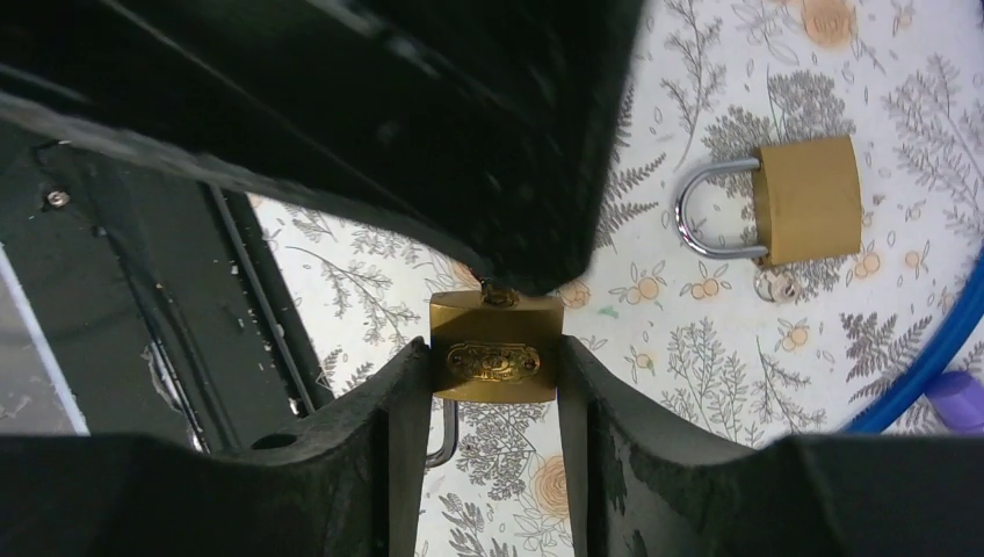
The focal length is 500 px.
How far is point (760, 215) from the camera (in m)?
0.285
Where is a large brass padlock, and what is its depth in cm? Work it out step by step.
Location: (804, 173)
Edges: (677, 218), (859, 193)
Size in pixels = √((859 − 677)² + (218 − 193)²) = 184 px
Physical size ≈ 9.8 cm
Distance = focal length × physical size ÷ size in pixels = 500 × 9.8 ÷ 184 = 26.6 cm
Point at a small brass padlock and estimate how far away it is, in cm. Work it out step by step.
Location: (497, 327)
Edges: (431, 342), (558, 342)
Size in pixels = 558 − 431 = 127 px
Physical size ≈ 3.5 cm
Distance = focal length × physical size ÷ size in pixels = 500 × 3.5 ÷ 127 = 13.8 cm
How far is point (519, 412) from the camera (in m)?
0.299
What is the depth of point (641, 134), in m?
0.288
